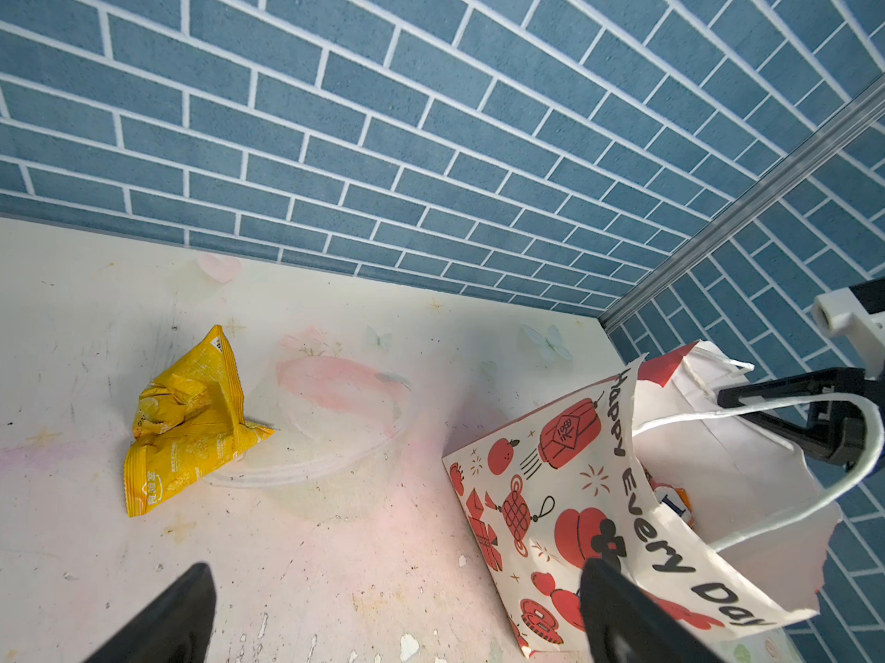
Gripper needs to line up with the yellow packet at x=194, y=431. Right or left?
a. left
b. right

a

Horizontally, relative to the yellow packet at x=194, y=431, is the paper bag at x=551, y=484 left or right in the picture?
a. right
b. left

a

